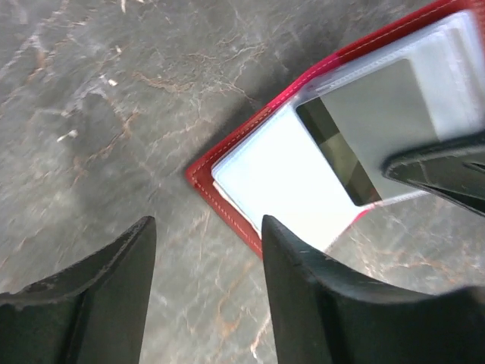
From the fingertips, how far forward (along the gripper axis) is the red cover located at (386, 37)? Approximately 6.4 cm.
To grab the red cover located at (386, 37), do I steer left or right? Right.
